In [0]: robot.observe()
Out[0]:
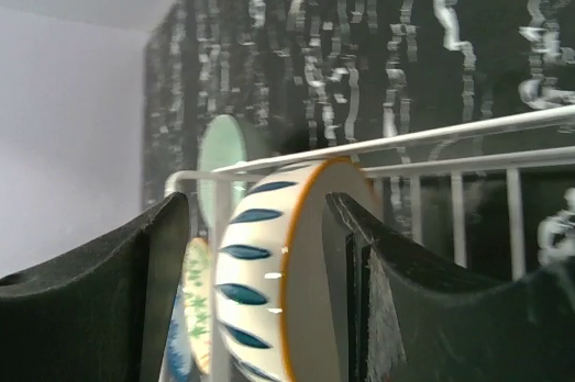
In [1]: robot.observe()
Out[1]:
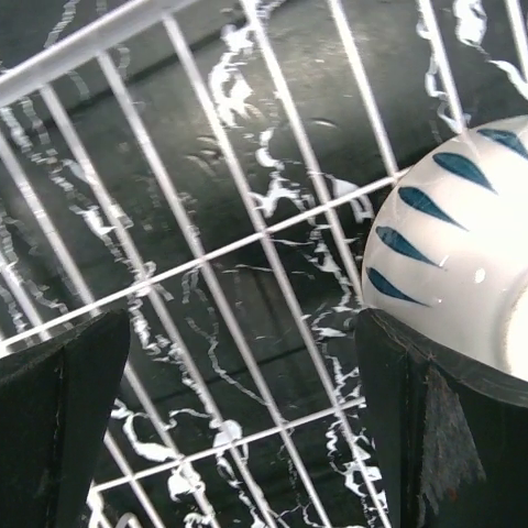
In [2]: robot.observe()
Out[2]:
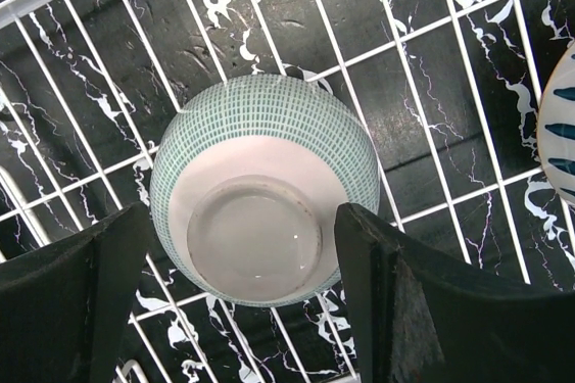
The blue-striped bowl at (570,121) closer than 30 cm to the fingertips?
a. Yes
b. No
a. Yes
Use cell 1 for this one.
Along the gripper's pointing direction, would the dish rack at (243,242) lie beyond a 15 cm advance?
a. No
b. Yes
a. No
